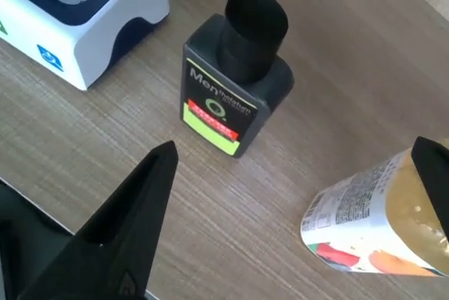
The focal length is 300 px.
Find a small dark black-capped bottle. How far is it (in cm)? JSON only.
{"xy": [237, 86], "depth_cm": 16.9}
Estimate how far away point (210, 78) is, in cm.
17.5
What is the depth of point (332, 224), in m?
0.194
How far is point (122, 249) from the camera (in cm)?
7.3
